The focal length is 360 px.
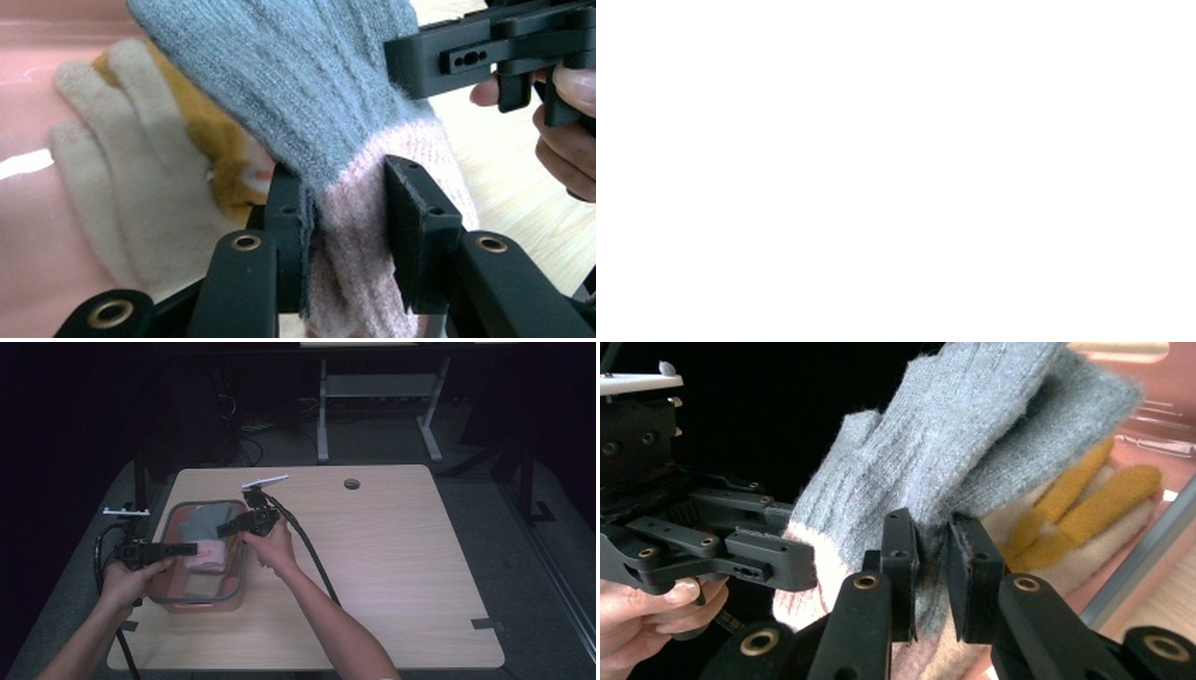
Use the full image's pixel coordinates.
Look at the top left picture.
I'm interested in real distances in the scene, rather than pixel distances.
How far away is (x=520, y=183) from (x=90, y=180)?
0.466 m

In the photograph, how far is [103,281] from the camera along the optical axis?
0.193m

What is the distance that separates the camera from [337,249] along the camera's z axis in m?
0.090

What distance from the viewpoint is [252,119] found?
0.084m

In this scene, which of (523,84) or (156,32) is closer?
(156,32)

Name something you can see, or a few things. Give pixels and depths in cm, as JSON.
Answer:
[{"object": "cream glove", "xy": [118, 170], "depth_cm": 18.0}, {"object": "bin", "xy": [14, 13], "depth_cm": 21.0}]

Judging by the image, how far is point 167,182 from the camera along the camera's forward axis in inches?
7.17

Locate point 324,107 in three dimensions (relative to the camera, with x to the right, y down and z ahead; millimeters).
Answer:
(7, -16, 92)

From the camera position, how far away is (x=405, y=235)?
0.267 ft

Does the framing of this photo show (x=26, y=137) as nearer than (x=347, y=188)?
No

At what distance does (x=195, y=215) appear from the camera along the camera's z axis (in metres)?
0.181

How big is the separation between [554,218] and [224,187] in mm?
468

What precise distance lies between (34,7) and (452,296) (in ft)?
0.847

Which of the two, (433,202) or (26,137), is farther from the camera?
(26,137)

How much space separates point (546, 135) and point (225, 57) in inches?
6.79

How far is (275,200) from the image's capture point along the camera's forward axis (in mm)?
81

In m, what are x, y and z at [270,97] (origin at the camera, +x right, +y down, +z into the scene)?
(-0.006, -0.017, 0.085)

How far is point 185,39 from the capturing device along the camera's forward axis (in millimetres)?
80
